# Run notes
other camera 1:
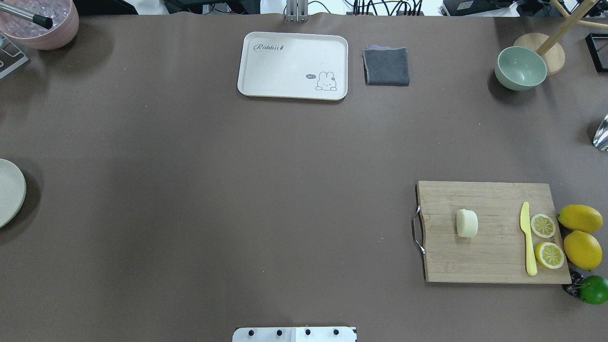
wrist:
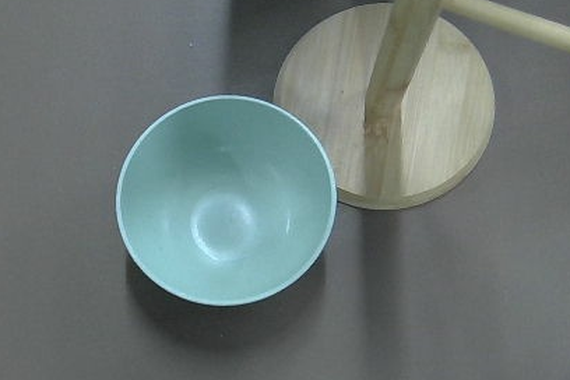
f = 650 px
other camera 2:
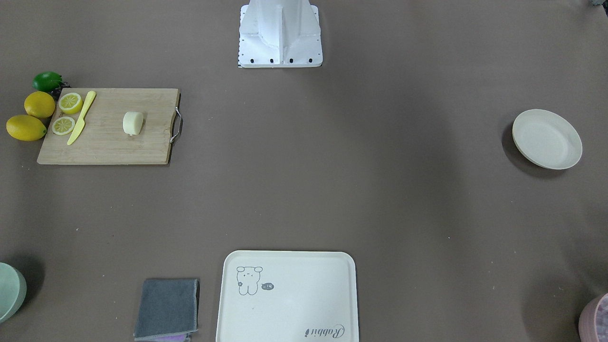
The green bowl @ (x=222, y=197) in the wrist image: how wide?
approximately 135mm
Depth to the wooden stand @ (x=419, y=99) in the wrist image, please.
approximately 446mm
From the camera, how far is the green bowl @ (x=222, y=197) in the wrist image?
approximately 444mm
